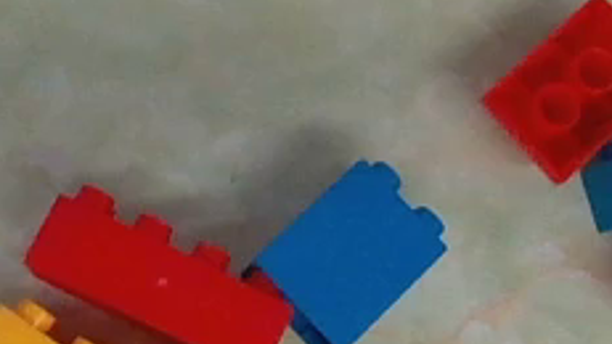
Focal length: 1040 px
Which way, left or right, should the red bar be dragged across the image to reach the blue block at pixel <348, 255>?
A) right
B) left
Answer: A) right
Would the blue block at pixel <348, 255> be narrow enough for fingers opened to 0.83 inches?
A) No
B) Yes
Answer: A) No
